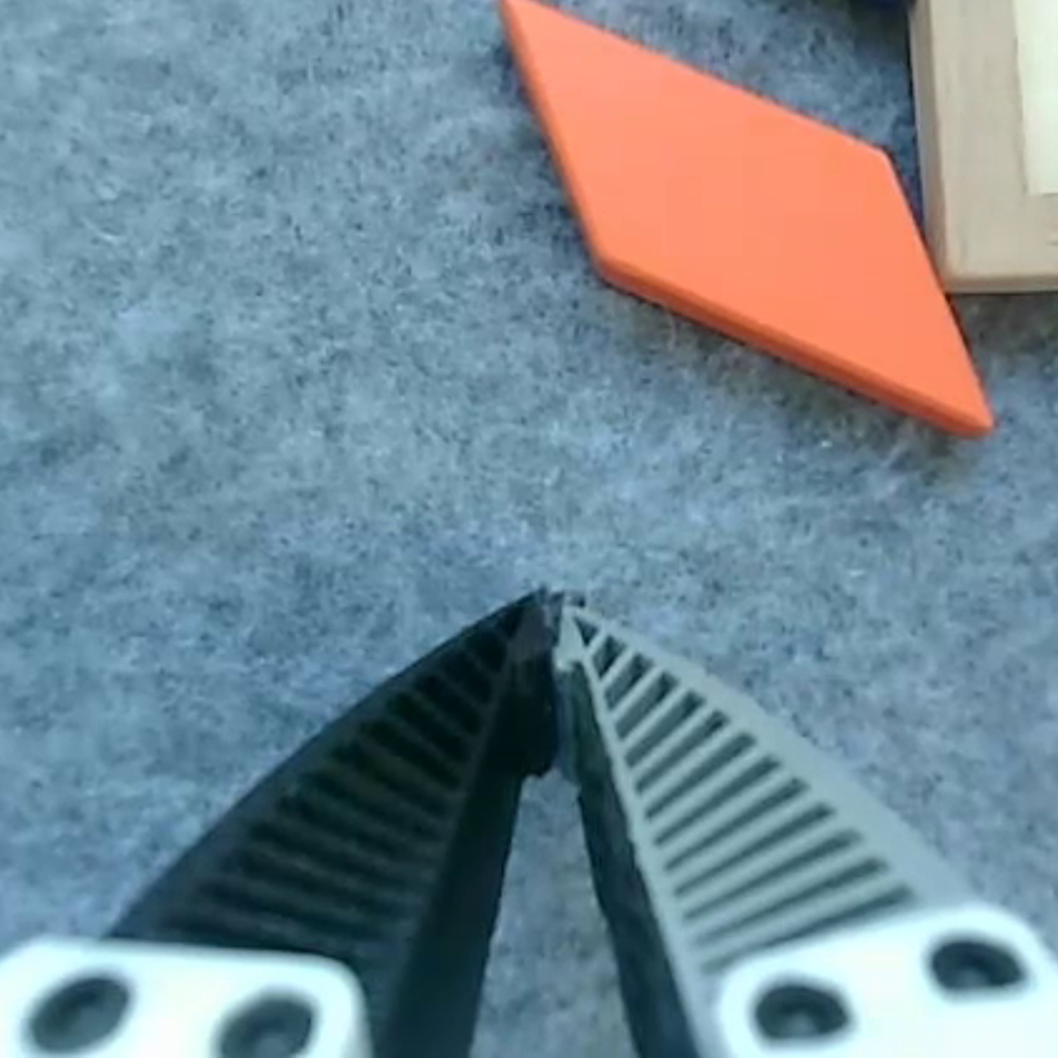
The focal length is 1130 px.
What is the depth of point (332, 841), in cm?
8.6
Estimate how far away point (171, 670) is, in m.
0.131
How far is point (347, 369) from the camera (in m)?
0.134
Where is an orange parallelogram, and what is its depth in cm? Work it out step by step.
Pixel: (748, 219)
Opposite edges: (697, 322), (790, 111)
Size in pixels = √((790 - 697)² + (322 - 111)²) = 231 px
True size ≈ 2.7 cm
Depth = focal length × true size / size in pixels = 1130 × 2.7 / 231 = 13.2 cm
